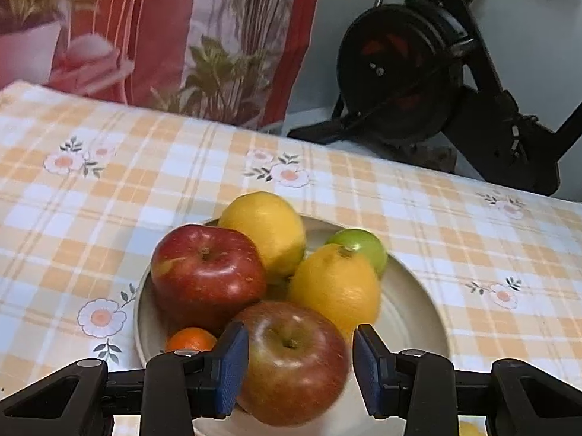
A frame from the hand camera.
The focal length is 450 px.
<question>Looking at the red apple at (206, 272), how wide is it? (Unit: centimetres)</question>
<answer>Approximately 6.3cm.</answer>
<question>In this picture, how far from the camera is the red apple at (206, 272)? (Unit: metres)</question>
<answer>Approximately 0.227m.</answer>
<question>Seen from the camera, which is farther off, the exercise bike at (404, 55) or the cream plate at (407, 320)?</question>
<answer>The exercise bike.</answer>
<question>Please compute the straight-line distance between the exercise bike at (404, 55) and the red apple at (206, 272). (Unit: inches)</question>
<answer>Approximately 49.9in.</answer>
